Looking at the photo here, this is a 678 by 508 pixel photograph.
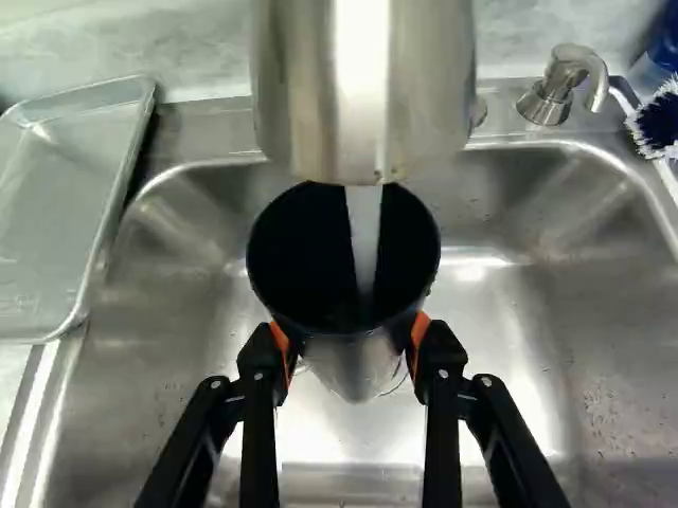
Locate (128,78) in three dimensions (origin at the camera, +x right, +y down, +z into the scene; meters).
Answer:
(-0.273, -0.231, 0.302)

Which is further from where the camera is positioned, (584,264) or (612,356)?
(584,264)

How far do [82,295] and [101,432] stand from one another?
12.2 centimetres

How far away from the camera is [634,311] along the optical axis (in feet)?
0.79

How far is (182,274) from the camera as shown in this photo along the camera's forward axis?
0.32 metres

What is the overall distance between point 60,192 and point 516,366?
0.62 metres

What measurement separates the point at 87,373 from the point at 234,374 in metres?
0.19

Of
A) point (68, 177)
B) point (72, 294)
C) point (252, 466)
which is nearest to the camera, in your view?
point (252, 466)

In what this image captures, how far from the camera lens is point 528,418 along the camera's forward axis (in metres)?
0.33

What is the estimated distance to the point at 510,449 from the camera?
9.0cm

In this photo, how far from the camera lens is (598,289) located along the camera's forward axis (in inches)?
11.06

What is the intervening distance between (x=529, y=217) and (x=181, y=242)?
447 mm

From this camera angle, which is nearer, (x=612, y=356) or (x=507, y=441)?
(x=507, y=441)

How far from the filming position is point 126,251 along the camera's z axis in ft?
0.82

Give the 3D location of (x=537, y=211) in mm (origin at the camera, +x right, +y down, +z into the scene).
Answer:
(239, -68, 317)

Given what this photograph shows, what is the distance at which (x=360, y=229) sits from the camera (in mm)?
93

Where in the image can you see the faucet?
(366, 96)

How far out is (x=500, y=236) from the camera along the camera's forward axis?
1.233 ft

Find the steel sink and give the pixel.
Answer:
(594,329)

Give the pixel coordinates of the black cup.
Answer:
(279, 260)
